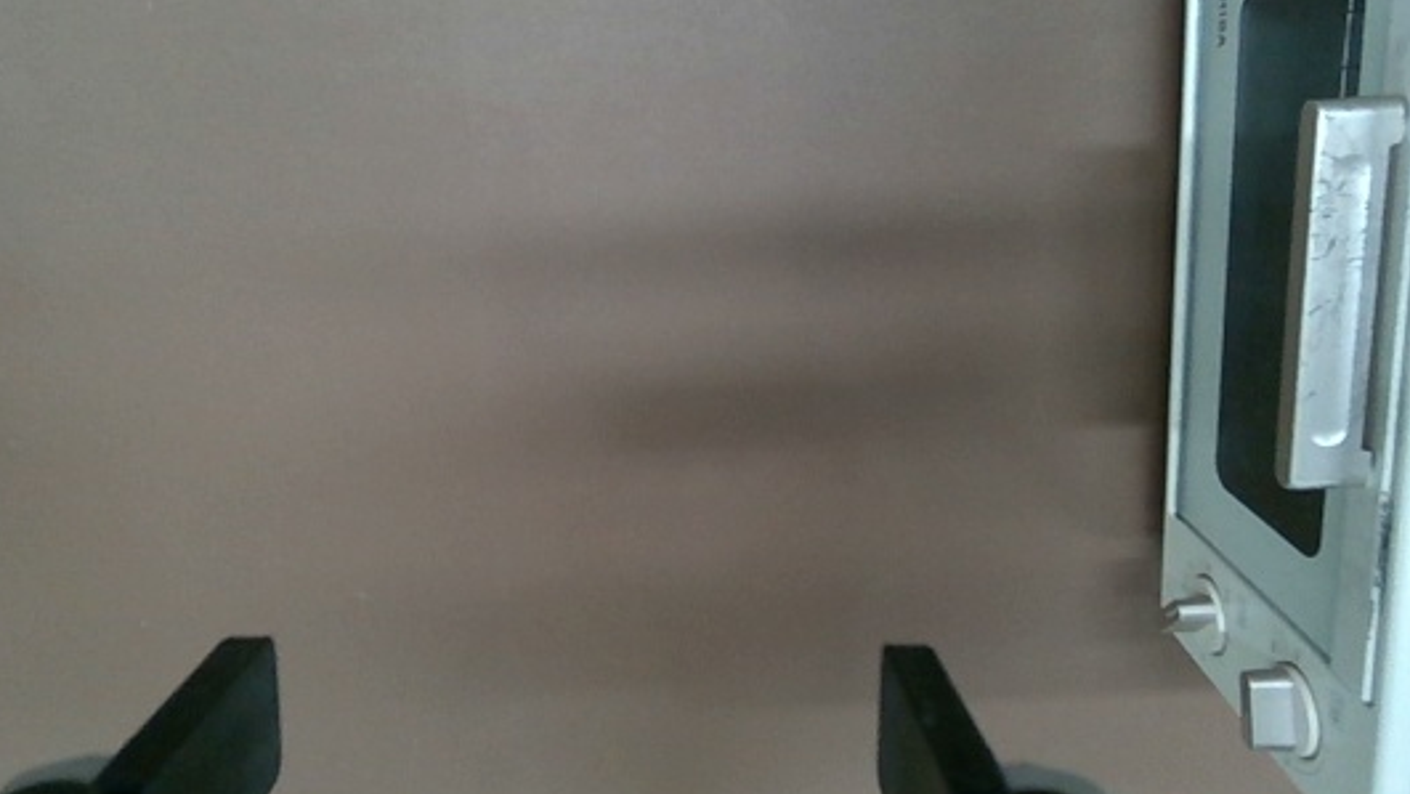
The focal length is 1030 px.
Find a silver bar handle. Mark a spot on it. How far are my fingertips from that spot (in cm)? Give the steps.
Where the fingertips would meet: pixel (598, 645), depth ~ 15.5 cm
Silver bar handle: pixel (1350, 134), depth ~ 32.8 cm
Ahead = object depth - fingertip depth = 32.8 - 15.5 = 17.3 cm
Right of the fingertips ~ 23.2 cm
Down from the fingertips ~ -10.5 cm
Distance = sqrt(ahead**2 + right**2 + down**2) = sqrt(17.3**2 + 23.2**2 + (-10.5)**2) = 30.8 cm
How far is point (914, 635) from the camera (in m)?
0.578
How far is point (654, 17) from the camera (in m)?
0.513
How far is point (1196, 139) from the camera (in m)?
0.486
